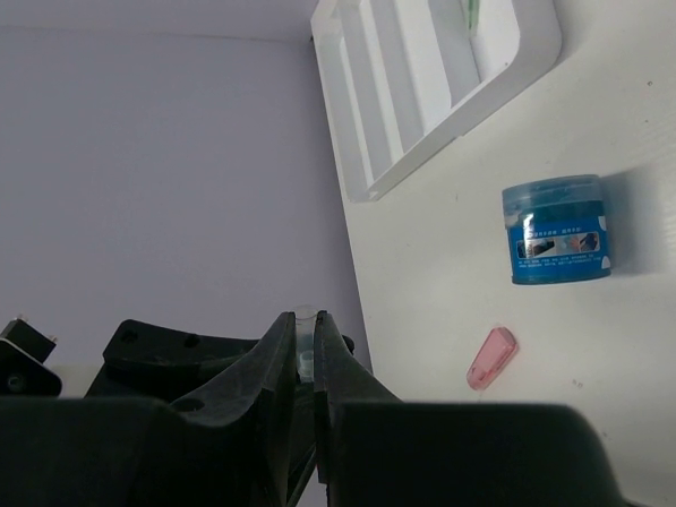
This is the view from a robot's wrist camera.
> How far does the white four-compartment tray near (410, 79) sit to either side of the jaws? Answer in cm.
Lining my fingers up with the white four-compartment tray takes a sideways move of 10 cm to the right.
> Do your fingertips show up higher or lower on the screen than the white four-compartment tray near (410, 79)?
The fingertips are lower in the photo.
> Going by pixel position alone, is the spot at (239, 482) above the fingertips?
No.
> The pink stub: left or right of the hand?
Relative to the end effector, the pink stub falls on the right.
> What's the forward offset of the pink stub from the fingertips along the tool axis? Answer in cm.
The remaining forward travel before the fingers are even with the pink stub is 13 cm.
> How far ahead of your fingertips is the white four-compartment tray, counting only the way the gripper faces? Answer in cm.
Along where the gripper points, the separation between its tips and the white four-compartment tray is 41 cm.
